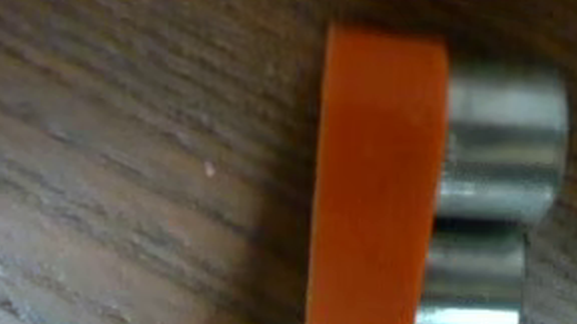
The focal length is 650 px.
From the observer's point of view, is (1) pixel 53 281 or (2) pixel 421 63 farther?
(1) pixel 53 281

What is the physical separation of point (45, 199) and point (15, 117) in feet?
0.033

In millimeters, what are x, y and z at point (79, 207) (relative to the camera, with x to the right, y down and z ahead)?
(-24, 6, 84)

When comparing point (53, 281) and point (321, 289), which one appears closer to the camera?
point (321, 289)

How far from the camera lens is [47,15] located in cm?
7.6

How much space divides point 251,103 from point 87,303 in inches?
1.41

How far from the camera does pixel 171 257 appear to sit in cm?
8.4

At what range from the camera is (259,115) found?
7.5 cm

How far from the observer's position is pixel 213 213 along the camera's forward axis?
0.081 m

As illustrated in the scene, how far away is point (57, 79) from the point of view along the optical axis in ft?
0.258

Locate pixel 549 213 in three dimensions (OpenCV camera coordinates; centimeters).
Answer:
(3.0, 0.6, 7.2)

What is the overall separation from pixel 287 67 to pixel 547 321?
45 millimetres

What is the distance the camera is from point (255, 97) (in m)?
0.075

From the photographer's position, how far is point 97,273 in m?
0.087

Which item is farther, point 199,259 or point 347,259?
point 199,259

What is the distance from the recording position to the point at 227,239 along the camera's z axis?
8.2 centimetres

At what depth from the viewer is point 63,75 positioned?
0.257 feet

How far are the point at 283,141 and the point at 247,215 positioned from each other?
0.011m

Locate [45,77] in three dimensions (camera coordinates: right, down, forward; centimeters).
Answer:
(-2.6, -0.9, 7.9)

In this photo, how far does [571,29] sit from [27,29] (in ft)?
0.187
